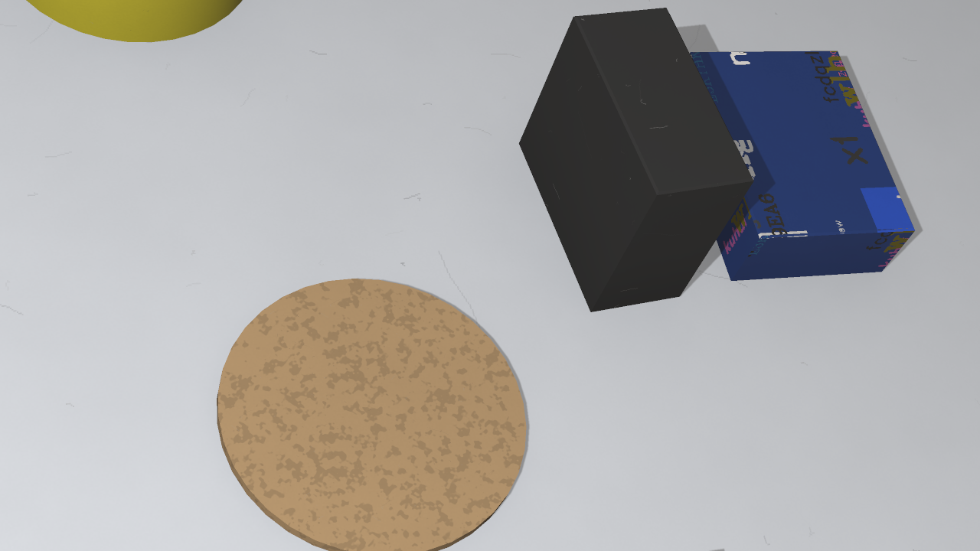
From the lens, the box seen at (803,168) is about 61 centimeters away.
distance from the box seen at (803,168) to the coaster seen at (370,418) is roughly 20 centimeters
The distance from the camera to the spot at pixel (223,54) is 61 centimeters.
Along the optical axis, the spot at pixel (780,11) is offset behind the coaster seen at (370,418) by 17 centimeters.
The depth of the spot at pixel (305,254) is 57 centimeters.
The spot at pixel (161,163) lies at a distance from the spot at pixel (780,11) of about 29 centimeters.
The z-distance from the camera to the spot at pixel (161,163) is 57 centimeters.
